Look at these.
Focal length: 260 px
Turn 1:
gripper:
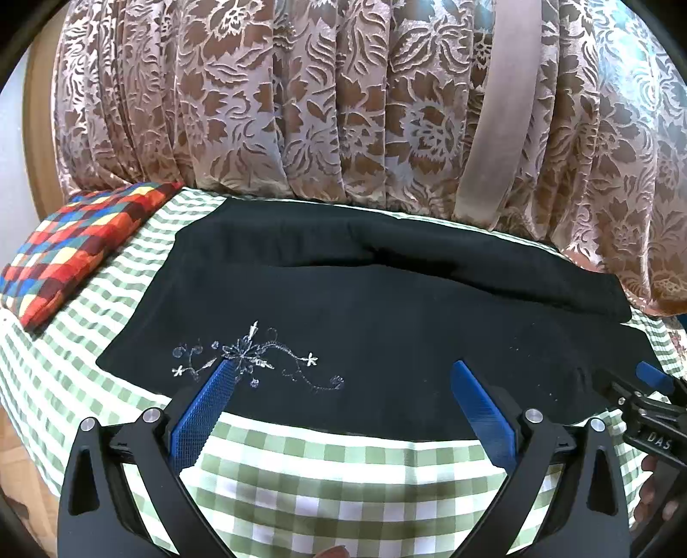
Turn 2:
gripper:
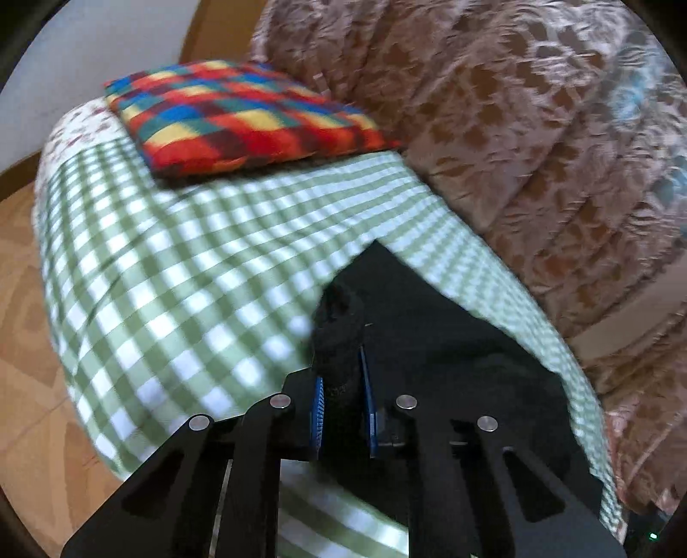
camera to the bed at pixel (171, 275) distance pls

I'd estimate 14.1 centimetres.

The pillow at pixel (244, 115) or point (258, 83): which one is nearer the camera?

That would be the pillow at pixel (244, 115).

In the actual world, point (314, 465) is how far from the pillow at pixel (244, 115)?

Best guess: 32.4 centimetres.

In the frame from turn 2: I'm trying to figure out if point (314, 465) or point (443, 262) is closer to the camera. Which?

point (314, 465)

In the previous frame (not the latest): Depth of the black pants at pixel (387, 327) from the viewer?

It's 24.4 centimetres away.

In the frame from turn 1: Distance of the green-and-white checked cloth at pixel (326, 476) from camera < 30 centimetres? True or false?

true

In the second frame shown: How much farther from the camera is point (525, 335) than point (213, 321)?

19.2 centimetres, approximately.

